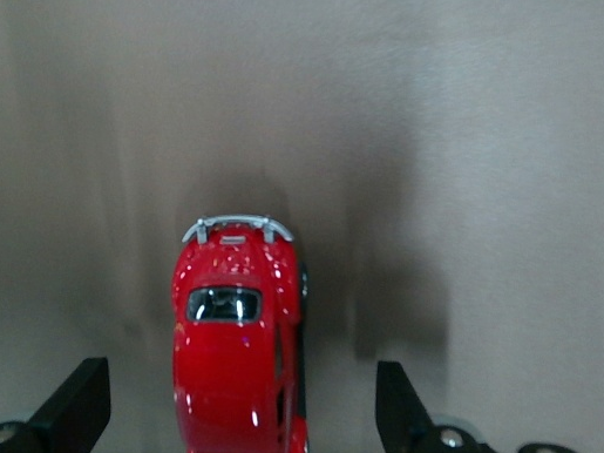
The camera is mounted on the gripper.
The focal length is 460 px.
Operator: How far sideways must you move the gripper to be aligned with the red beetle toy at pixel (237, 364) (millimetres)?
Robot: For the red beetle toy at pixel (237, 364): 1 mm to the left.
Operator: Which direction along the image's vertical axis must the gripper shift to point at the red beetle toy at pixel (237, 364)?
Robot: Nudge it up.
